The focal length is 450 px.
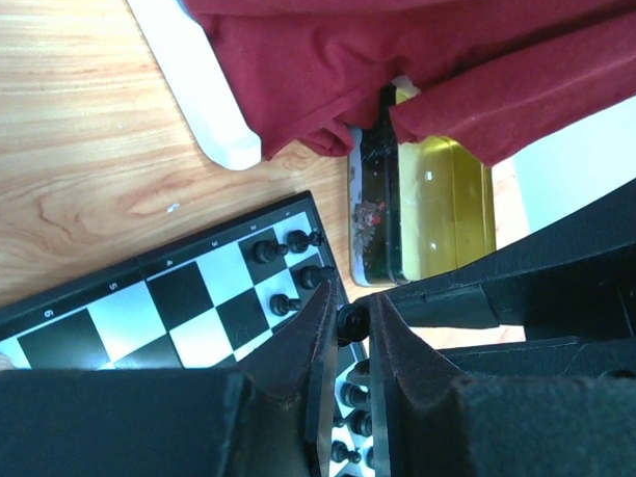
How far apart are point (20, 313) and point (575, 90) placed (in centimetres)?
32.4

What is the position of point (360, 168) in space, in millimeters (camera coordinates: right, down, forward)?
(38, -61, 392)

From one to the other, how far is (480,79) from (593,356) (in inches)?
8.29

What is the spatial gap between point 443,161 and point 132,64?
0.340 metres

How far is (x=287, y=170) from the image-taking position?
1.169 ft

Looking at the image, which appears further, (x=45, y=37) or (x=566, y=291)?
(x=45, y=37)

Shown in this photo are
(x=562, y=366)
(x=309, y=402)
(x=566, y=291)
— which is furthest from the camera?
(x=566, y=291)

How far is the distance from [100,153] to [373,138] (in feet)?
0.693

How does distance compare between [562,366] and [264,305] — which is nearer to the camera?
[562,366]

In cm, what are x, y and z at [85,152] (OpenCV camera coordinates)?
(-12.9, -4.8, 26.0)

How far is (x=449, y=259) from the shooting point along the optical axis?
49.4 centimetres

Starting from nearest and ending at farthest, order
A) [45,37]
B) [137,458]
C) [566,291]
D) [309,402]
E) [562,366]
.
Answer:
[137,458] → [309,402] → [562,366] → [566,291] → [45,37]

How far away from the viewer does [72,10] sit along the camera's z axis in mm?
263

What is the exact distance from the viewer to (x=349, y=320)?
146 mm

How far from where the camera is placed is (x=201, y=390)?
0.034 metres

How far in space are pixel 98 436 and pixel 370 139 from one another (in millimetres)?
372

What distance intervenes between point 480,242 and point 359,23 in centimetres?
28.1

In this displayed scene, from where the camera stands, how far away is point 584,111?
27.4 cm

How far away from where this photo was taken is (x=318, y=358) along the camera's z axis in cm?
8.7

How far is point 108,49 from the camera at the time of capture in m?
0.274

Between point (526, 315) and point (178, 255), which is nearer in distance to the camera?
point (526, 315)

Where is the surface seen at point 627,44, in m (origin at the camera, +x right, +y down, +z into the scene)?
(0.167, -0.105, 0.227)

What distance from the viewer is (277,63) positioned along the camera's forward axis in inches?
12.09
